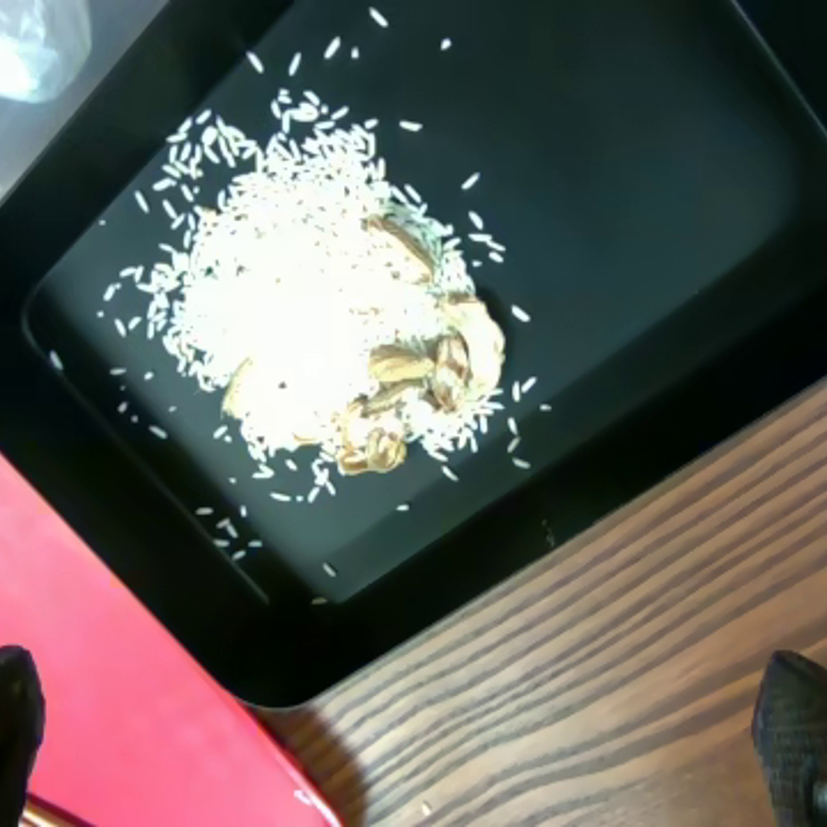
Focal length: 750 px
How far off is the black tray at (773, 207) from the fingertips in each gripper direction? A rough figure will do. -> Right 4 in; up 1 in; forward 6 in
Is the gripper to the left of the food scraps at (336, 322) in the image? Yes or no? -> No
After a 3 in push forward along its pointing axis, is the end effector still shy of the food scraps at (336, 322)? Yes or no? -> Yes
